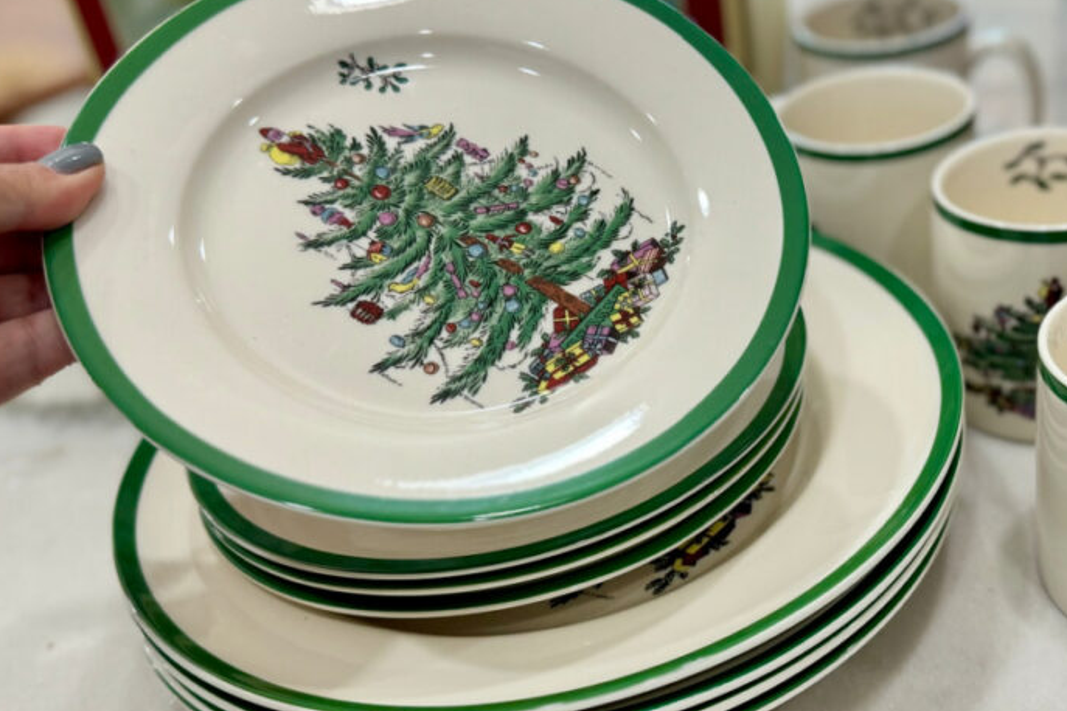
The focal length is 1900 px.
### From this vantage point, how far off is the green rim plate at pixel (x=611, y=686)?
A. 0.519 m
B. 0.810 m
A.

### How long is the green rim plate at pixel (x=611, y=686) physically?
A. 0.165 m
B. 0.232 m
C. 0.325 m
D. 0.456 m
B.

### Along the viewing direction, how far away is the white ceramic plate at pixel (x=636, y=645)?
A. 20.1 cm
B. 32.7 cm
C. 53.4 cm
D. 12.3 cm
C.

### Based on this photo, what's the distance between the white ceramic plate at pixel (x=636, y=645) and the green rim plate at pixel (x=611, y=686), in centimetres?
1.9 cm

